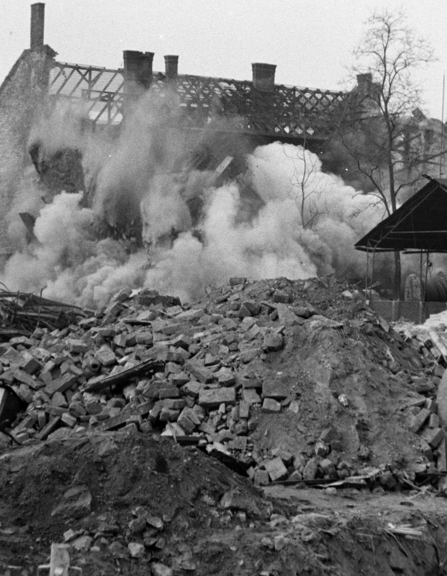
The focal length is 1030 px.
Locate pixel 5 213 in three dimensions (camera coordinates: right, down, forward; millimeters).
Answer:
(-8226, -2829, 38709)

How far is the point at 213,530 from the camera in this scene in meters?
8.46

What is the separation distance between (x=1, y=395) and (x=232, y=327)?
3547 mm

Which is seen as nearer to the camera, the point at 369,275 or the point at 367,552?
the point at 367,552

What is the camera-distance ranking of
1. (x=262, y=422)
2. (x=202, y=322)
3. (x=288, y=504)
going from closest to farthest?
(x=288, y=504) < (x=262, y=422) < (x=202, y=322)

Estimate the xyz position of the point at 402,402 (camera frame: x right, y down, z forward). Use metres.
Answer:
(2.29, 1.45, 13.28)

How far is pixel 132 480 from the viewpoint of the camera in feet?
28.5

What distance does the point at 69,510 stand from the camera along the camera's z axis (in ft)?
27.6

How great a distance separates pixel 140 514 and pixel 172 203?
27373mm

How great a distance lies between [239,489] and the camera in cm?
929

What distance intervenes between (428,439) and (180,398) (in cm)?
306

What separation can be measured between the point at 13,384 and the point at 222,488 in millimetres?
4965

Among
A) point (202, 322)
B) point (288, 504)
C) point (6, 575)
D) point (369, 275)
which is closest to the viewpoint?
point (6, 575)

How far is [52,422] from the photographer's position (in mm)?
12411

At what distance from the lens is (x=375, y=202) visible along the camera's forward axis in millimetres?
36167

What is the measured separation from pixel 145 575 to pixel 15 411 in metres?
5.50

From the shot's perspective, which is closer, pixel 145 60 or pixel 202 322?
pixel 202 322

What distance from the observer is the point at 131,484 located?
28.4 feet

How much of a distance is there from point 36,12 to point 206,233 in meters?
12.8

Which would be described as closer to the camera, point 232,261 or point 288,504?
point 288,504

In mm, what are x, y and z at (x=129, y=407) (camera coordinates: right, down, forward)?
(-1144, 1442, 12583)

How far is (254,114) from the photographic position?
39.1 m

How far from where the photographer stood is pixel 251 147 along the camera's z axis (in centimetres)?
3794
